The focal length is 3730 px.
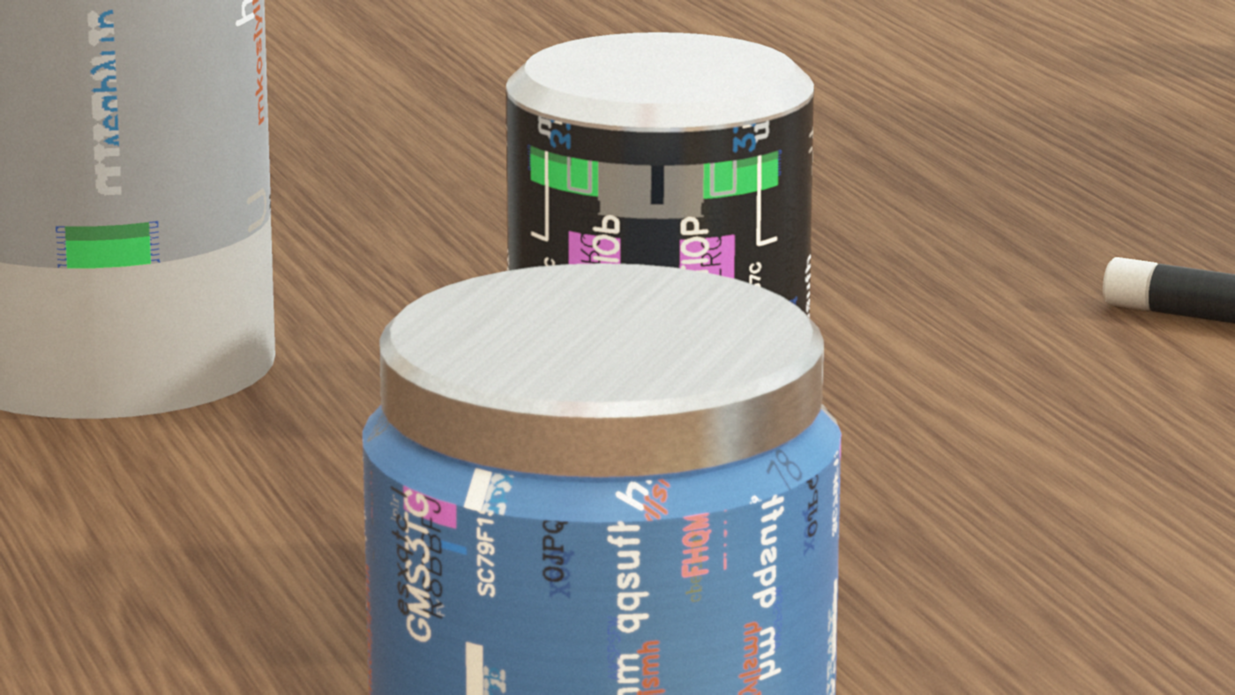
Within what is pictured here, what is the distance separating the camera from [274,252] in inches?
42.21

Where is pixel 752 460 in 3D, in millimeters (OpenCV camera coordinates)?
(24, 20, 656)

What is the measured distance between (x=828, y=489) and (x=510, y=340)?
6.3cm

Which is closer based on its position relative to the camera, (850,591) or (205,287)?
(850,591)

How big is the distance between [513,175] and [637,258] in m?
0.036

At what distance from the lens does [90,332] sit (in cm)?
93.6

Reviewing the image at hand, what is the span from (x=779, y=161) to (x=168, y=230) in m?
0.210

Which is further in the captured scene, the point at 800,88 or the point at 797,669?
the point at 800,88

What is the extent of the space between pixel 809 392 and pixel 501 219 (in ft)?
1.462

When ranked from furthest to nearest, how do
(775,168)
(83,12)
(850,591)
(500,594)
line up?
1. (83,12)
2. (850,591)
3. (775,168)
4. (500,594)

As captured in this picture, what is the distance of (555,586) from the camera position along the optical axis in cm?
64.7

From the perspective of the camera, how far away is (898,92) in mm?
1235

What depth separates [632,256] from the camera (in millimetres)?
778

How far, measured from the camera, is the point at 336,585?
842mm

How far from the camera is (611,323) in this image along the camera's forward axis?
68.0 centimetres

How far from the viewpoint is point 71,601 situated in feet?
2.734

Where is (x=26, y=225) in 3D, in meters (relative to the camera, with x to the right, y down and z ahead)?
(-0.147, -0.030, 0.928)
